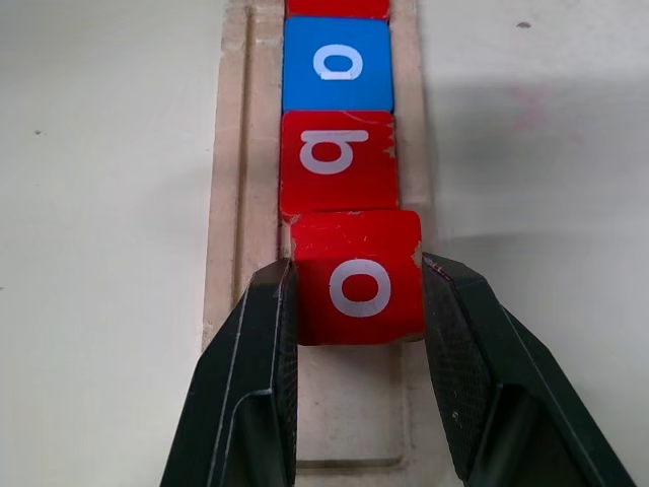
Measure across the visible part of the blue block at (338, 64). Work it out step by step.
Actual span ≈ 3.2 cm
Endpoints: (284, 64), (390, 64)
Span in pixels = 390 - 284 = 106 px
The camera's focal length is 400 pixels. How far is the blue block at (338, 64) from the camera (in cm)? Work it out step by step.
Distance from the camera = focal length * actual span / span in pixels = 400 * 3.2 / 106 = 12.1 cm
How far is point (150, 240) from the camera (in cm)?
11.6
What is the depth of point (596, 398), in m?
0.106
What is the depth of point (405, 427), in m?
0.102
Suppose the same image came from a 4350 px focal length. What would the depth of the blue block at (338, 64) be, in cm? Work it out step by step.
Distance from the camera = focal length * actual span / span in pixels = 4350 * 3.2 / 106 = 131.3 cm
